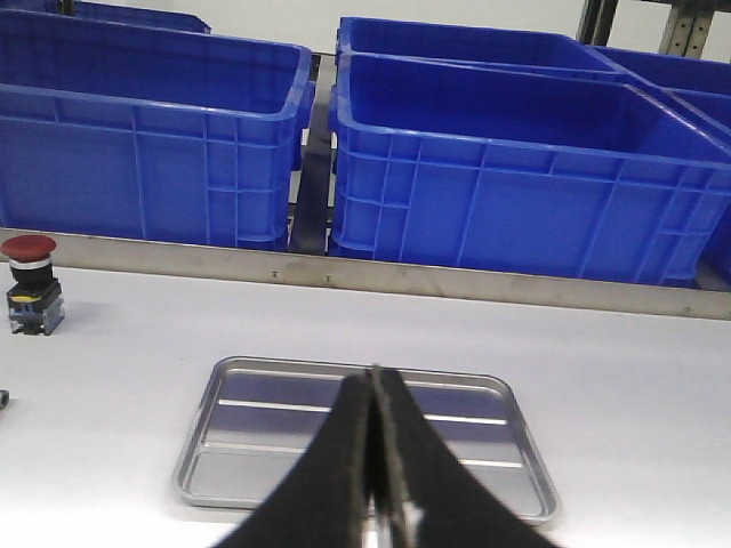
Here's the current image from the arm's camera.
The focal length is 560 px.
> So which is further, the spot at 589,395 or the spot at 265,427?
The spot at 589,395 is the farther one.
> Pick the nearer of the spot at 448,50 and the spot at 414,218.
The spot at 414,218 is closer to the camera.
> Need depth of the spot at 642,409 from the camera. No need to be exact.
Around 0.47 meters.
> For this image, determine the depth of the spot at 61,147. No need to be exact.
About 0.53 meters from the camera.
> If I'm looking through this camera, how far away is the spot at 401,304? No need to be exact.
Maybe 0.59 meters.
